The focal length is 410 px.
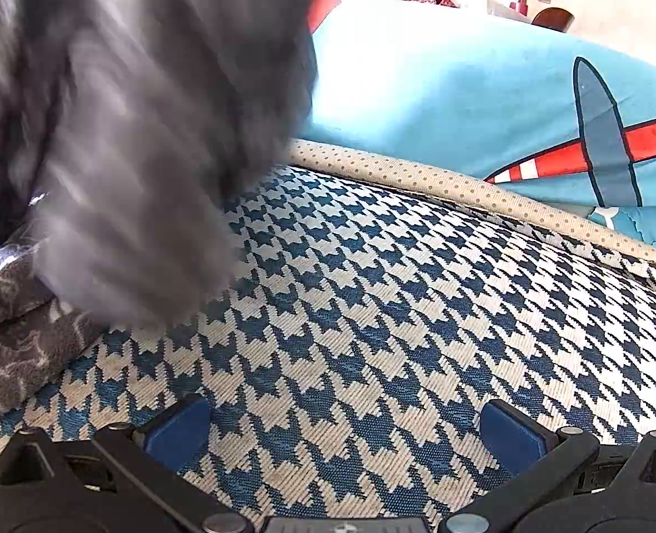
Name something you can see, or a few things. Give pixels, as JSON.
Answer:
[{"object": "cream dotted strip", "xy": [453, 181]}, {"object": "garment", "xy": [120, 114]}, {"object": "cuff", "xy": [20, 342]}]

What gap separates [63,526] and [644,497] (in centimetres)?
9.7

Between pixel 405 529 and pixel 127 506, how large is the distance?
0.045 meters

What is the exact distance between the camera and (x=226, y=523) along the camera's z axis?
0.178ft

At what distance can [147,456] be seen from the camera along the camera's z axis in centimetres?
7.3

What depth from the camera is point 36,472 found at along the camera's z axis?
6.8 cm

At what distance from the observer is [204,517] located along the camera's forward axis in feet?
0.182

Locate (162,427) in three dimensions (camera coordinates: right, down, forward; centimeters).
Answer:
(-4.5, 4.2, 9.8)

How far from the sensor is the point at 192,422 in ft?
0.377

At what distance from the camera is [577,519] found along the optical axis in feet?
0.156

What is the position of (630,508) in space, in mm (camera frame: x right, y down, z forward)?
(50, 39, 46)

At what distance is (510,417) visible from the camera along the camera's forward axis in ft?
0.347

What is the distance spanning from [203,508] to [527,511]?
0.181ft

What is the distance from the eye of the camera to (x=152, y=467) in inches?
2.73

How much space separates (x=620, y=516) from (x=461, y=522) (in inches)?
1.09
